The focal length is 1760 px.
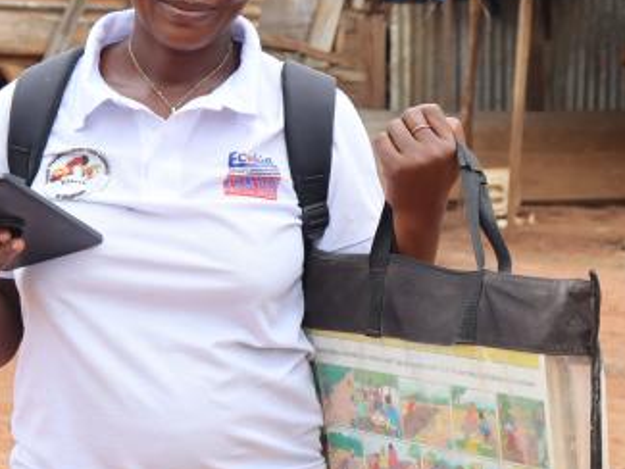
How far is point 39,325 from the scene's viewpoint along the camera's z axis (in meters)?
2.12

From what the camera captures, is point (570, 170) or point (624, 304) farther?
point (570, 170)

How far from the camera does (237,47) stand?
2.30 meters

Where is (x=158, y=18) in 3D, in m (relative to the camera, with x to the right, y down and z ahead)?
(-0.19, -0.27, 2.20)

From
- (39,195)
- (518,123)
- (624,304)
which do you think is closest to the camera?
(39,195)

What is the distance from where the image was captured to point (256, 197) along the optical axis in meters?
2.11

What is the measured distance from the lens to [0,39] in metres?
12.5

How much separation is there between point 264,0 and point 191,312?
11732 mm

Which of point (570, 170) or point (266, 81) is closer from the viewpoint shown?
point (266, 81)

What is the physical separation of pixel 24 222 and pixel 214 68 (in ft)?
1.23

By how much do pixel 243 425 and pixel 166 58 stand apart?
485 millimetres

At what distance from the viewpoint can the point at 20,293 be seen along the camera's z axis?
217cm

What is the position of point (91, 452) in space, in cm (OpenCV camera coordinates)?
(-26, 26, 208)

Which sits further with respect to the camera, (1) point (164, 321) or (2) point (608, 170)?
(2) point (608, 170)

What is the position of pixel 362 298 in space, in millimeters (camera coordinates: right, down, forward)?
(60, 78, 2131)

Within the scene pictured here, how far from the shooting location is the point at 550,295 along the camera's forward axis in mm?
1961

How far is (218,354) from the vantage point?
206 centimetres

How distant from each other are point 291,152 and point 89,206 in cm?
25

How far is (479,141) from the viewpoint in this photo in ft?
64.2

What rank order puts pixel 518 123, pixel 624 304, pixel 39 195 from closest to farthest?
pixel 39 195 → pixel 624 304 → pixel 518 123

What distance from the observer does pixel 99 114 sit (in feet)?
7.14

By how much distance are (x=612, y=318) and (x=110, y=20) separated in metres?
9.85

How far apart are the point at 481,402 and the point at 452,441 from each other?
7cm
